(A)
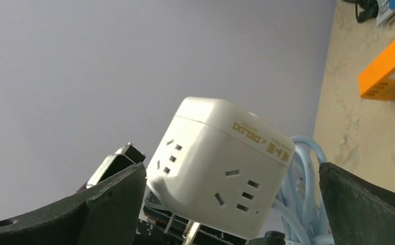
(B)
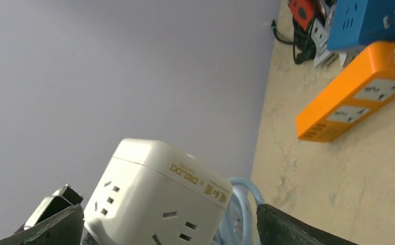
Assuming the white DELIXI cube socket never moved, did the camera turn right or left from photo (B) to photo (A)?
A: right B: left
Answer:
B
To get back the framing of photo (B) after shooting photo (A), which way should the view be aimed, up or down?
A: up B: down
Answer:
A
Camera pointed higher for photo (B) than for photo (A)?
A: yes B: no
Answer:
A
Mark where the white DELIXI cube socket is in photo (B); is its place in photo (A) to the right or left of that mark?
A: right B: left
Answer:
A
